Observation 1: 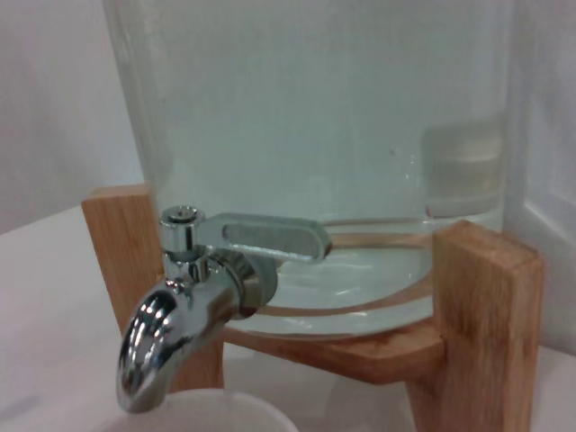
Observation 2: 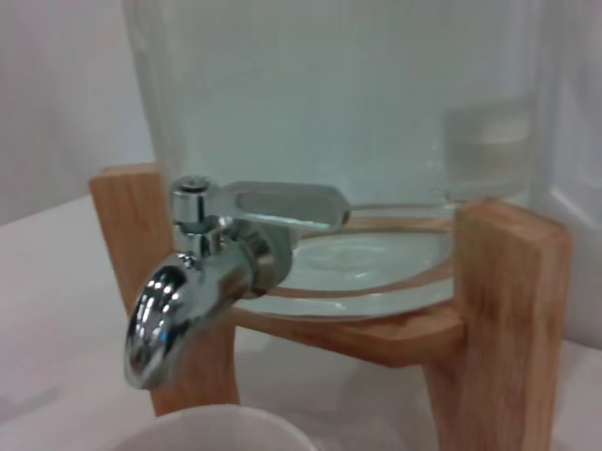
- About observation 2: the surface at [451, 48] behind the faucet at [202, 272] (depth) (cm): 2.9
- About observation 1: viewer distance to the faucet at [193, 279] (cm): 17.3
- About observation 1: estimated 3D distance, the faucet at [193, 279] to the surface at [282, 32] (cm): 8.1
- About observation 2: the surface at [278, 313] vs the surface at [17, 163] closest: surface at [278, 313]
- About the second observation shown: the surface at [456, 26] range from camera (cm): 20.1
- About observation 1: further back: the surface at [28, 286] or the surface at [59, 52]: surface at [59, 52]
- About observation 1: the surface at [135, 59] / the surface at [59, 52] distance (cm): 49.2
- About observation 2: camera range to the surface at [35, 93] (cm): 71.3
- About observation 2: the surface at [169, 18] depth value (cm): 18.3
